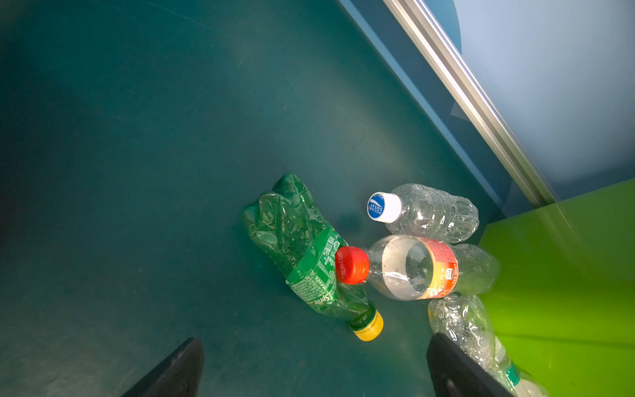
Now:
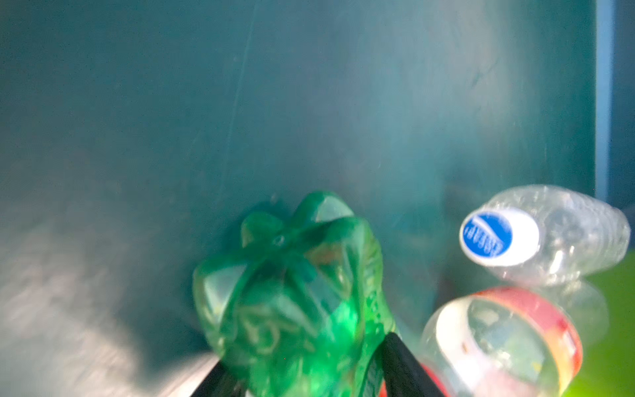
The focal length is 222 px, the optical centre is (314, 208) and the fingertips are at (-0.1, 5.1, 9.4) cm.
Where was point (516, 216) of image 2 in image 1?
[388, 194]
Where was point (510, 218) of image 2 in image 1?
[383, 195]
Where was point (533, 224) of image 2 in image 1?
[397, 198]
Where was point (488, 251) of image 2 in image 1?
[378, 213]
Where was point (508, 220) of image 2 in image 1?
[381, 196]
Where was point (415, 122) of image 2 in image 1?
[326, 169]
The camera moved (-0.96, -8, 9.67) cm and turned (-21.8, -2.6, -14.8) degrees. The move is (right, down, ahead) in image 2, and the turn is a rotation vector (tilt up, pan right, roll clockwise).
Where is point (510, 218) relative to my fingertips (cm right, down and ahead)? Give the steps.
Same point in image 1: (383, 195)
Lens distortion: small
Without the rotation = (383, 195) rotated by (21.8, 2.6, 14.8) degrees = (413, 126)
Shift in x = 413 − 510 = -97 px
Pixels from centre = 413 − 314 = 99 px
Depth = (focal length × move right − pixels from centre × move ahead) / shift = (222 × (-0.96) − 99 × 9.67) / (-97) = (-213.12 − 957.33) / (-97) = -1170.45 / (-97) = 12.1 cm
Right of the camera = (x − centre x) × depth / focal length = (510 − 314) × 12.1 / 222 = 10.7 cm
Down from the camera = (y − centre y) × depth / focal length = (218 − 208) × 12.1 / 222 = 0.5 cm
Offset = (right, down, depth) − fingertips = (10.7, 0.5, 12.1) − (-0.1, 5.1, 9.4) = (10.8, -4.6, 2.7) cm
Would closing now pinch that exact spot? no
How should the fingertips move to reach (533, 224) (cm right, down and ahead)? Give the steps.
Same point in image 1: (397, 198)
Lens distortion: small
Without the rotation = (397, 198) rotated by (21.8, 2.6, 14.8) degrees = (427, 134)
Shift in x = 427 − 533 = -106 px
Pixels from centre = 427 − 314 = 113 px
Depth = (focal length × move right − pixels from centre × move ahead) / shift = (222 × (-0.96) − 113 × 9.67) / (-106) = (-213.12 − 1092.71) / (-106) = -1305.83 / (-106) = 12.3 cm
Right of the camera = (x − centre x) × depth / focal length = (533 − 314) × 12.3 / 222 = 12.1 cm
Down from the camera = (y − centre y) × depth / focal length = (224 − 208) × 12.3 / 222 = 0.9 cm
Offset = (right, down, depth) − fingertips = (12.1, 0.9, 12.3) − (-0.1, 5.1, 9.4) = (12.2, -4.2, 2.9) cm
Would closing now pinch that exact spot? no
